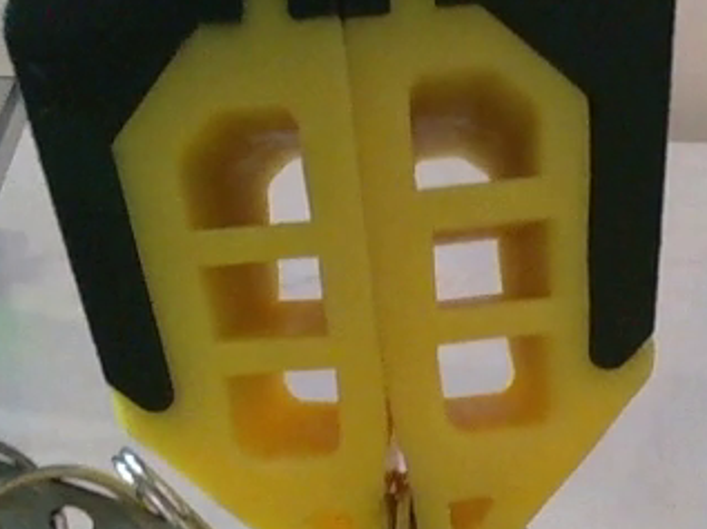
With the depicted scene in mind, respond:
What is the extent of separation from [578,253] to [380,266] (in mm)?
17

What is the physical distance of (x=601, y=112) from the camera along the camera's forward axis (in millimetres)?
70

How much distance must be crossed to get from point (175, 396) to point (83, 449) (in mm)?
291

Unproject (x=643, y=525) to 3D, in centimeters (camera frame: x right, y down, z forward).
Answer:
(11.5, 10.4, 33.5)

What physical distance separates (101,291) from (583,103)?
43 mm

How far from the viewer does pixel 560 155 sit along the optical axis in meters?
0.07

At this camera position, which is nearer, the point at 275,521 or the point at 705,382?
the point at 275,521

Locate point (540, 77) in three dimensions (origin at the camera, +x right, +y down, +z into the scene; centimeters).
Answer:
(1.5, -1.5, 6.9)

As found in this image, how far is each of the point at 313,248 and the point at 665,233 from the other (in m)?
0.52

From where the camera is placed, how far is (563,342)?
3.07 inches

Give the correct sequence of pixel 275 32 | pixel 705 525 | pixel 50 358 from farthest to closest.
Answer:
pixel 50 358 > pixel 705 525 > pixel 275 32

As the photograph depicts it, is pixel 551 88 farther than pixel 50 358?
No

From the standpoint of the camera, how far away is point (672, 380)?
1.370 feet

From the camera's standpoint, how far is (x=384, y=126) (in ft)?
0.23

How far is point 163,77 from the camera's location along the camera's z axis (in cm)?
7.1

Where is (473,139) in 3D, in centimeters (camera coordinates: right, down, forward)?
(1.1, -1.1, 8.1)

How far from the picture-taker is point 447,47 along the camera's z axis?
0.07 metres

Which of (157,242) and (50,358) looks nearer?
(157,242)

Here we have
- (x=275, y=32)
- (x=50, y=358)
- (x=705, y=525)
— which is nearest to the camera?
(x=275, y=32)

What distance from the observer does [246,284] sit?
8.1 cm

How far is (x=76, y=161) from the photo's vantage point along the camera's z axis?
7.3 centimetres

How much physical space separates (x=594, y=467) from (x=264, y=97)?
12.86 inches

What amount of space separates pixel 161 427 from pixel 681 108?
756 mm
